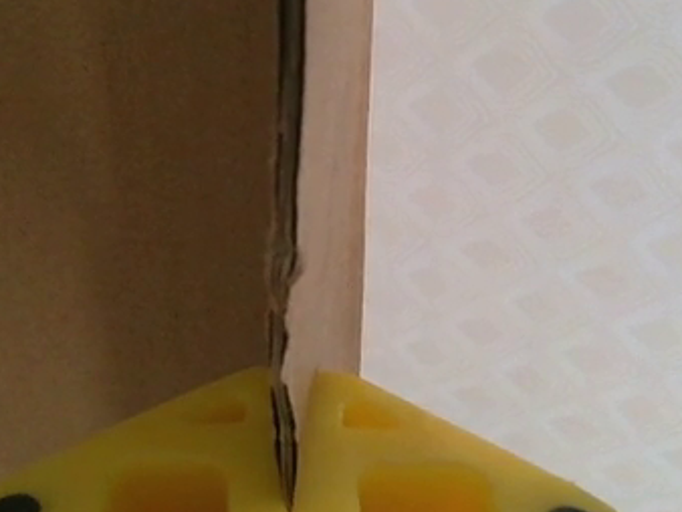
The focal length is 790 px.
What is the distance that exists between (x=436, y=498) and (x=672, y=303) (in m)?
0.444

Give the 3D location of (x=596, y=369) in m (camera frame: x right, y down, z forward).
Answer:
(0.163, 0.072, 0.529)

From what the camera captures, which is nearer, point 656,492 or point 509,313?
point 509,313

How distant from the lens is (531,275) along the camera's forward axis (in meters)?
0.506

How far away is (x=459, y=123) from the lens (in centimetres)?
46.5

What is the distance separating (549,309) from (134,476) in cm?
46.8

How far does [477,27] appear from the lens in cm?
42.7

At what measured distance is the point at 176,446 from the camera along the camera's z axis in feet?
0.245

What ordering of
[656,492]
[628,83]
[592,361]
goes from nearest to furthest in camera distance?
[628,83]
[592,361]
[656,492]

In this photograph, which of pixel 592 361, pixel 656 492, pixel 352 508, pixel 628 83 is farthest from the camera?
pixel 656 492

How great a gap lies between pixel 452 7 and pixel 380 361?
28.0 cm

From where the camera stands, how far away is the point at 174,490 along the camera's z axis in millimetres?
74

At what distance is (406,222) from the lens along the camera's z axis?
0.520 m

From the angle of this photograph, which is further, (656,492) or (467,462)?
(656,492)

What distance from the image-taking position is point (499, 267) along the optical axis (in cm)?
51.1

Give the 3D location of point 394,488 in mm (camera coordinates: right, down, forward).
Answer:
(5, 21, 74)

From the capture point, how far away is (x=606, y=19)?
399 mm

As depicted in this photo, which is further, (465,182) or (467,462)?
(465,182)

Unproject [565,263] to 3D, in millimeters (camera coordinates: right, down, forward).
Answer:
(135, 3, 491)

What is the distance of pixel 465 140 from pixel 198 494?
41.5 cm

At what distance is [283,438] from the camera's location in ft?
0.244
